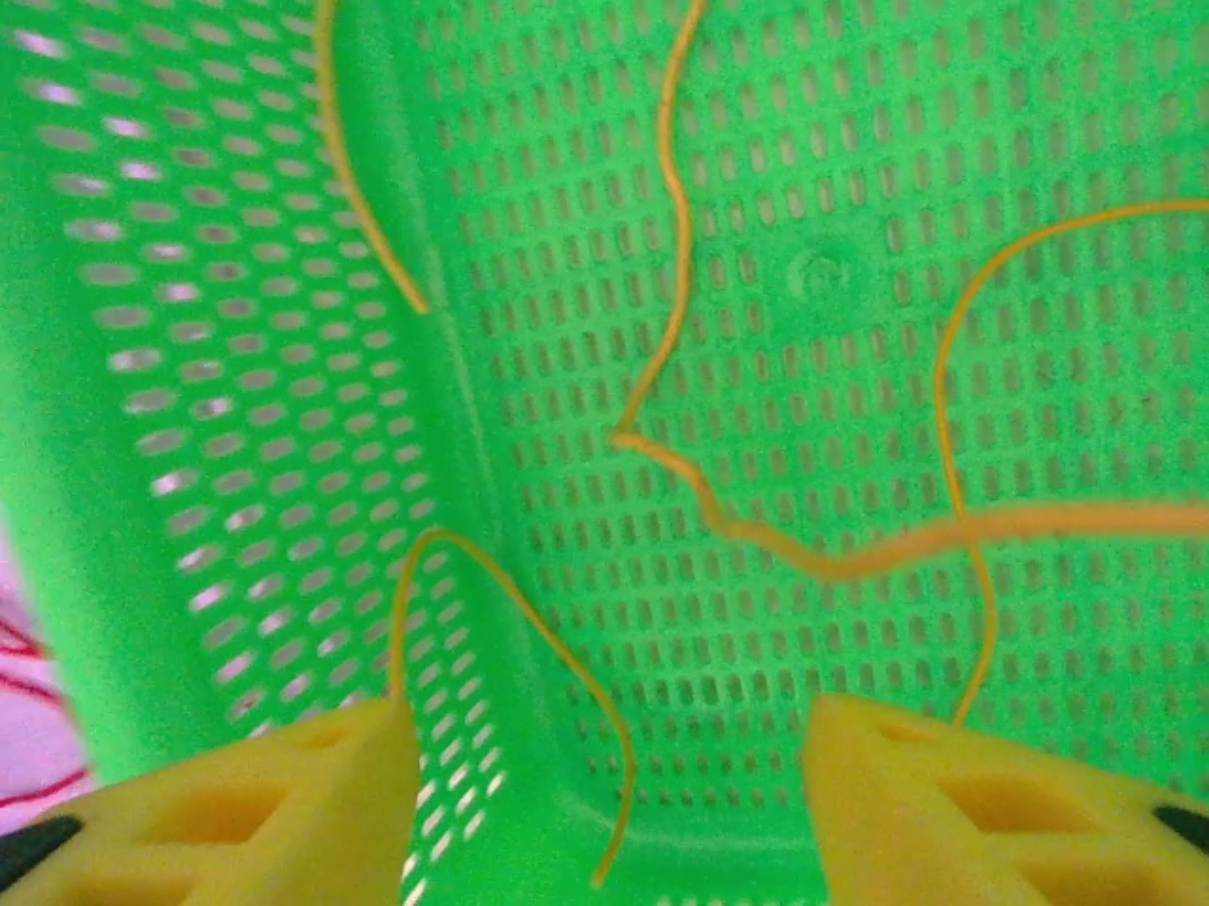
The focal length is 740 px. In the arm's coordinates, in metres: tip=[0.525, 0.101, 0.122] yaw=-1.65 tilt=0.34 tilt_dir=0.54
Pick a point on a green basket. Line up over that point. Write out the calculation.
Green basket: pixel (237, 429)
Going straight down, the gripper lands at: (683, 522)
Offset right in the picture: about -0.079 m
Offset up in the picture: about 0.032 m
Picture right, in the arm's axes = (cos(yaw), sin(yaw)) = (cos(-1.65), sin(-1.65)) = (-0.079, -0.997)
Picture up, in the arm's axes = (-sin(yaw), cos(yaw)) = (0.997, -0.079)
Move = offset right * picture right + offset up * picture up = -0.079 * (-0.079, -0.997) + 0.032 * (0.997, -0.079) = (0.038, 0.076) m
Goal = tip + move = (0.525, 0.101) + (0.038, 0.076) = (0.563, 0.177) m
Distance to move = sqrt(0.038^2 + 0.076^2) = 0.085 m
Lined up to begin with (within 0.02 m)? 0.085 >= 0.02, so no
